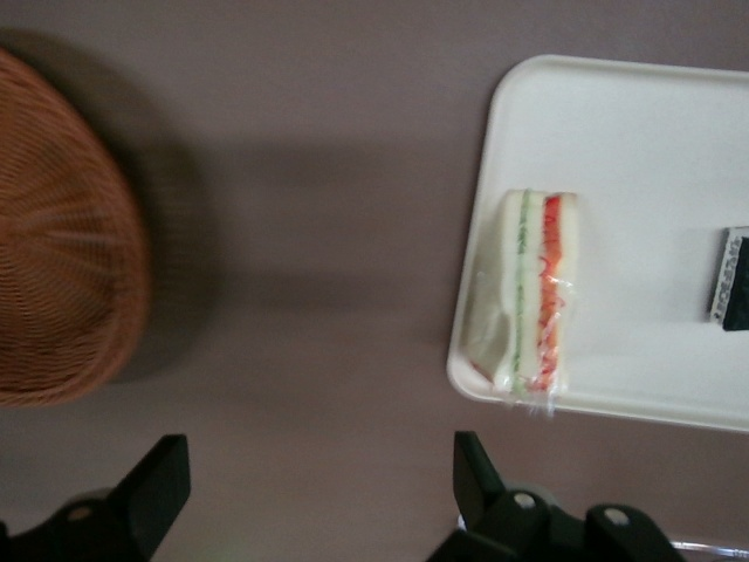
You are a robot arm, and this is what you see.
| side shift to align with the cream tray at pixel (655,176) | right by 21 centimetres |
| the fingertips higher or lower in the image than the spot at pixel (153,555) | higher |
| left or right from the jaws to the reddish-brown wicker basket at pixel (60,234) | left |
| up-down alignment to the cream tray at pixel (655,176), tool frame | up by 10 centimetres |
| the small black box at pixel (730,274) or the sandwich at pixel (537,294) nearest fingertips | the sandwich |
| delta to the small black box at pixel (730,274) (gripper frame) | right by 27 centimetres / up by 3 centimetres / forward by 17 centimetres |
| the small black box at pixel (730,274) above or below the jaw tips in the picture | above |
